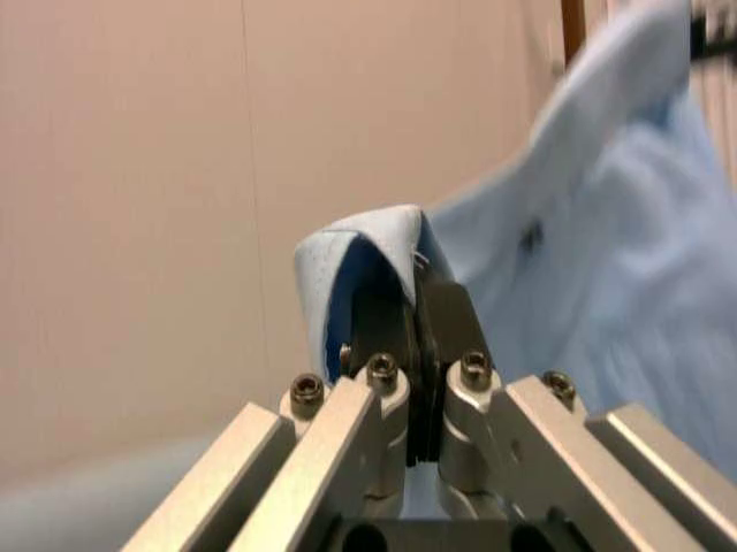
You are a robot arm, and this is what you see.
the spot at (88, 293) camera range: 53.6 centimetres.
lens-to-spot at (88, 158) distance: 54.2 centimetres.
Euclidean distance the spot at (547, 58) to the spot at (88, 158): 102.9 centimetres.
measured depth of the spot at (371, 304): 12.3 centimetres.
nearer to lens (the spot at (547, 58) / the spot at (272, 237)): The spot at (272, 237).
